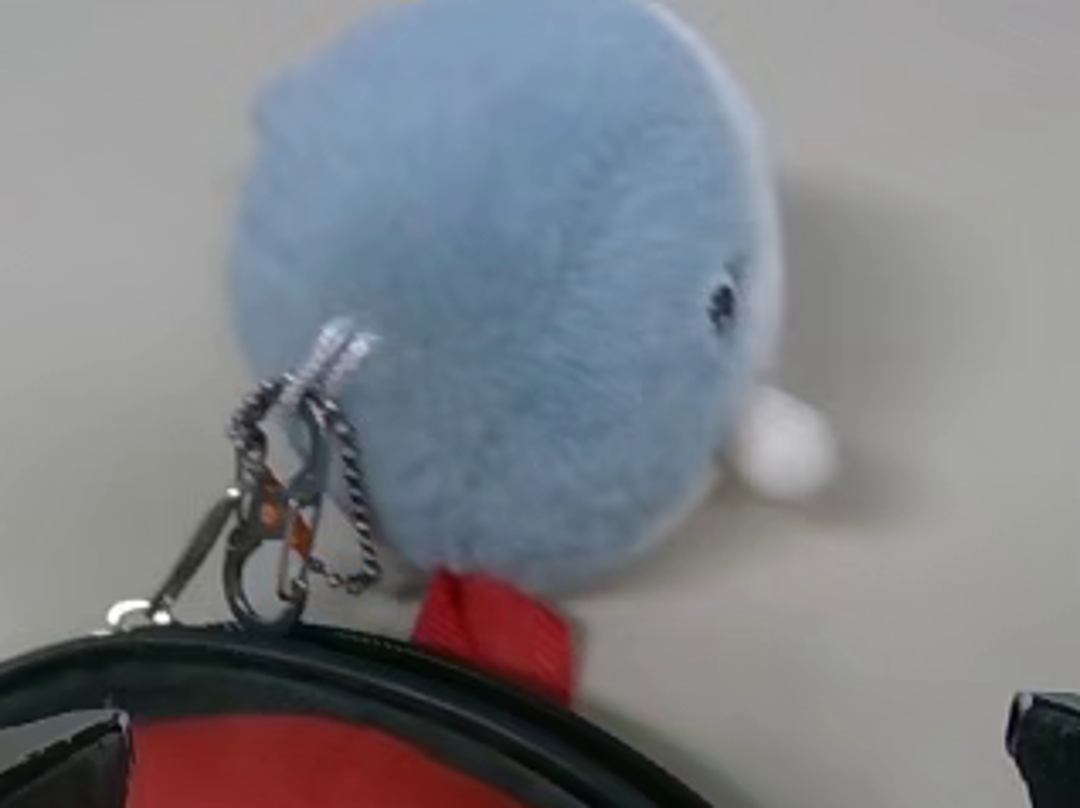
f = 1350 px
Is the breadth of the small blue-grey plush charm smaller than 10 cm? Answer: yes
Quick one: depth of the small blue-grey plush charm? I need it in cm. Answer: 16.9 cm
